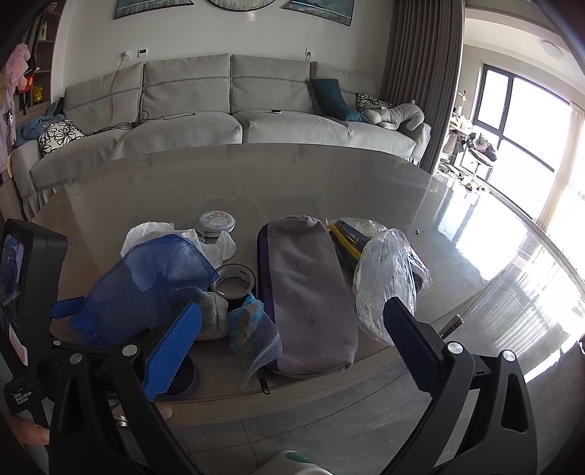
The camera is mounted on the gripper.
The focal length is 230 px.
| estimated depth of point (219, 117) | 117.0 cm |
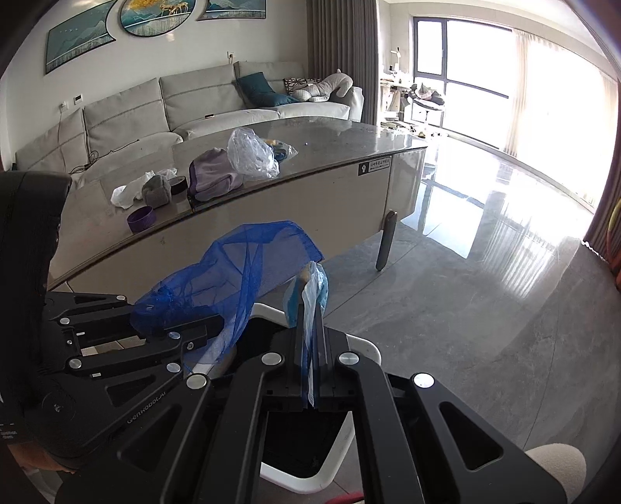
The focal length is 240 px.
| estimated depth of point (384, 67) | 274.3 cm |
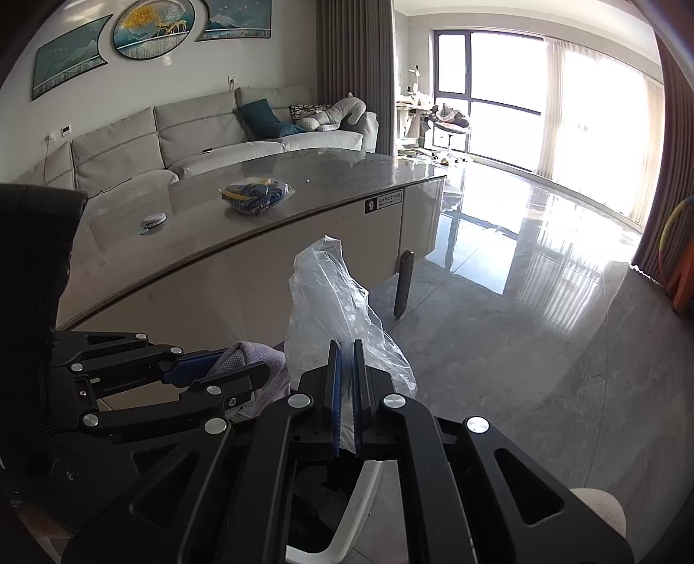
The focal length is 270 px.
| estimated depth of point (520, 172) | 288.5 cm |
